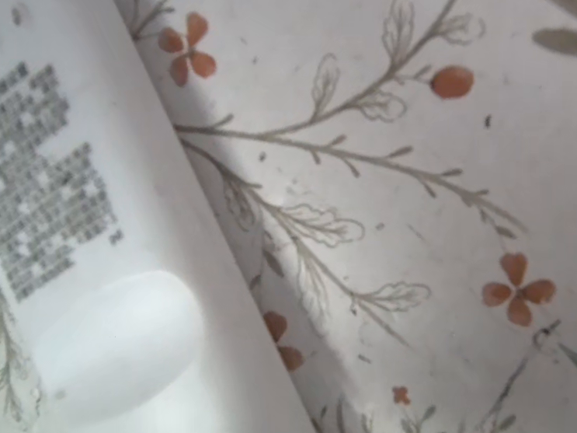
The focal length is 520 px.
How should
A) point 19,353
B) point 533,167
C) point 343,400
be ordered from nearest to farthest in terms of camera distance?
point 533,167, point 343,400, point 19,353

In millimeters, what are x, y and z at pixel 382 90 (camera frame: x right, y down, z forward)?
(19, -23, 101)

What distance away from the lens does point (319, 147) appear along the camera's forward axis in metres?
0.11

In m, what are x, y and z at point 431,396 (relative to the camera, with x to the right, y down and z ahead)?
(0.029, 0.034, 0.101)

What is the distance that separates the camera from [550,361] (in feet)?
0.29

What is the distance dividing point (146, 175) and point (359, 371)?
0.06 metres

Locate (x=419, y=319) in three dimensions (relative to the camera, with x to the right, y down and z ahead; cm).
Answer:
(2.7, 1.9, 10.1)

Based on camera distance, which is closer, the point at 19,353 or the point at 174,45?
the point at 174,45

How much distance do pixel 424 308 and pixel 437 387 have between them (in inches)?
0.61

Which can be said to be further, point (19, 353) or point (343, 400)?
point (19, 353)

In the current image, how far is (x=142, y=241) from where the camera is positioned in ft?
0.35

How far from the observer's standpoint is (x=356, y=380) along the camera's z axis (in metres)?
0.11

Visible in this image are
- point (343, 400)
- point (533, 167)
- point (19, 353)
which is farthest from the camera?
point (19, 353)

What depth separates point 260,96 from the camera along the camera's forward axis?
11.4 cm

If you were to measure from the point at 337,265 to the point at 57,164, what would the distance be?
57 mm

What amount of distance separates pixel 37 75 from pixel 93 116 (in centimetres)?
1.5

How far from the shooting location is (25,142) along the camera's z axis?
0.384 feet

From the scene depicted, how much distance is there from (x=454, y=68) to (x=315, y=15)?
3.0cm

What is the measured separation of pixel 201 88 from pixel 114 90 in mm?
18

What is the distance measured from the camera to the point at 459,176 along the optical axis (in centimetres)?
9.5

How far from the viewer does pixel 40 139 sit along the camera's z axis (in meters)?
0.12

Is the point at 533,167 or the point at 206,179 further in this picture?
the point at 206,179

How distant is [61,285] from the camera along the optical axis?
4.53 inches
